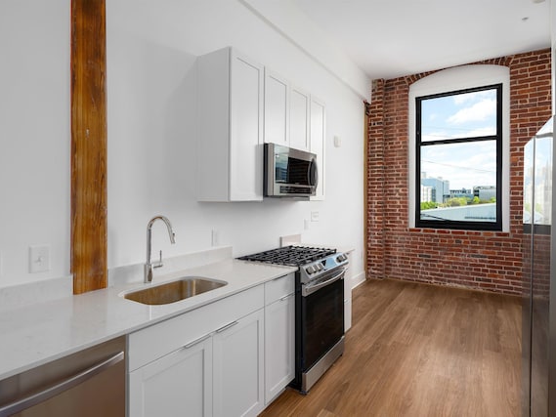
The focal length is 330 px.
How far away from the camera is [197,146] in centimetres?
246

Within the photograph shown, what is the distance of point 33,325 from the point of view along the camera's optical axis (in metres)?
1.31

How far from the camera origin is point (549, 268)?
1.28 m

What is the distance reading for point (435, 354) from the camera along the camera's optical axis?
2.96 meters

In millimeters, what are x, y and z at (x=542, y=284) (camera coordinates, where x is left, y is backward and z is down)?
(-1110, -1399, 319)

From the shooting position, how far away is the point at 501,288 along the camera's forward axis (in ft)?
15.7

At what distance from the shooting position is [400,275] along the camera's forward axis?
5.57m

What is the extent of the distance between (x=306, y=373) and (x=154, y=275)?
4.10 feet

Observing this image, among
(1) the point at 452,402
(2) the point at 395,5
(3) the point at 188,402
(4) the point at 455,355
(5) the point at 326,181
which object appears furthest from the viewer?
(5) the point at 326,181

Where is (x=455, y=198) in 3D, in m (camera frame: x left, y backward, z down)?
(-2.77, -5.21, -0.15)

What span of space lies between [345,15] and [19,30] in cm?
323

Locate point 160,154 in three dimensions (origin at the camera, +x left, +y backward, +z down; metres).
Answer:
(0.78, -2.22, -0.36)

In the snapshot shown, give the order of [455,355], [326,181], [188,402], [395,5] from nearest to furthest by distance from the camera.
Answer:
[188,402] < [455,355] < [395,5] < [326,181]

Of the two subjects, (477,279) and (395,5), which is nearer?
(395,5)

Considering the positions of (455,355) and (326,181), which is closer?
(455,355)

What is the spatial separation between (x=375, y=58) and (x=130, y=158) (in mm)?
4083

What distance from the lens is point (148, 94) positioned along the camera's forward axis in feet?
7.01

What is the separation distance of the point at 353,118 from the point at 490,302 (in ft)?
10.5

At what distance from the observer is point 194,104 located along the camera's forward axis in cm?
244

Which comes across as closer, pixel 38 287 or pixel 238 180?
pixel 38 287

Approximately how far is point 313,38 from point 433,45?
1769 mm

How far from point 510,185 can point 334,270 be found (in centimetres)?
354

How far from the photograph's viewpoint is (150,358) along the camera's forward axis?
1389 mm
